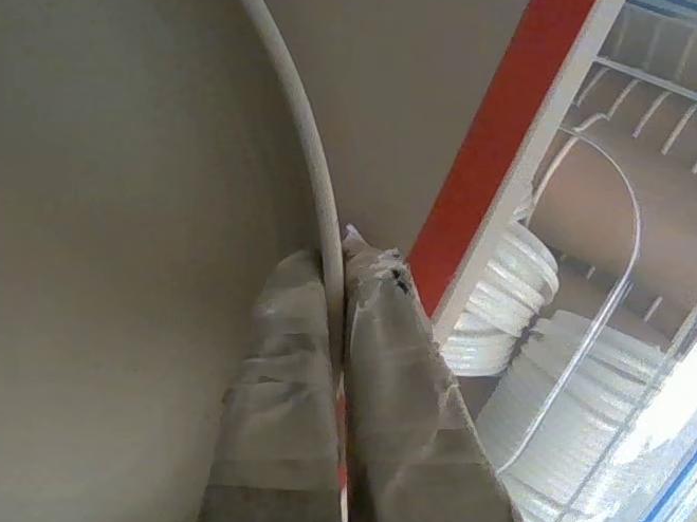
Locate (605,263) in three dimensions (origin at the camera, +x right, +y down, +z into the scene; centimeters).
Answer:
(10.7, 0.2, 29.9)

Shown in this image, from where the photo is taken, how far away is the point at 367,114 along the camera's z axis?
4.82 inches

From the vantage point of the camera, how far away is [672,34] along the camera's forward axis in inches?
10.98

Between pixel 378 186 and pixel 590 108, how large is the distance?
9.30 inches

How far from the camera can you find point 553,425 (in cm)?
32.2

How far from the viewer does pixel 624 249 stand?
28.7 cm

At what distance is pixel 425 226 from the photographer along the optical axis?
119 mm

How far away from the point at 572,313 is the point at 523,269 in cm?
3.1

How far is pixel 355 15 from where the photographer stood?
0.398ft

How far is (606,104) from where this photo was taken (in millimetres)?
320

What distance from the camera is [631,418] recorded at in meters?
0.300

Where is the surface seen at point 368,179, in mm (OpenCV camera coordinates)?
(3, -14, 123)

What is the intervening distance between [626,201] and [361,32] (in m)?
0.203

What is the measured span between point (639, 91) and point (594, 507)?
0.181 metres

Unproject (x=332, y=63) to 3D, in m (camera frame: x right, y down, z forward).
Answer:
(-0.003, -0.035, 0.124)

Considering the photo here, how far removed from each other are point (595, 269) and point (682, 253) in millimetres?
40

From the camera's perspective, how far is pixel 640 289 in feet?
0.925
